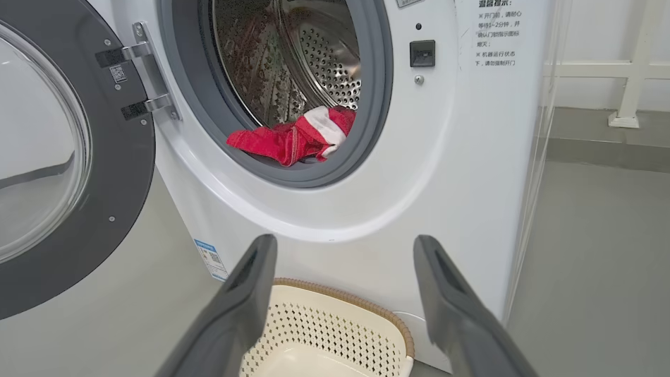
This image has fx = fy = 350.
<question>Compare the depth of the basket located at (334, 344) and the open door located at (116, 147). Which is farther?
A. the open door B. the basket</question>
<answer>B</answer>
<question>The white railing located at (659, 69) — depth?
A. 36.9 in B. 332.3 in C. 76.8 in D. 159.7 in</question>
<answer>A</answer>
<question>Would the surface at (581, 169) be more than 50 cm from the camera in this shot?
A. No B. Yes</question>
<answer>B</answer>
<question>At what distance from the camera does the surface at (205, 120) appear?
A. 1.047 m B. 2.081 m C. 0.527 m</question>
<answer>C</answer>
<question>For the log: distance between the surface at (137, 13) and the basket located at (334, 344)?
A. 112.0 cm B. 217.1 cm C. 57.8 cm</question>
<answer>C</answer>
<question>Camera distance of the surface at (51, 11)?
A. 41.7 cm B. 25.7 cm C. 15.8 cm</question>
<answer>A</answer>
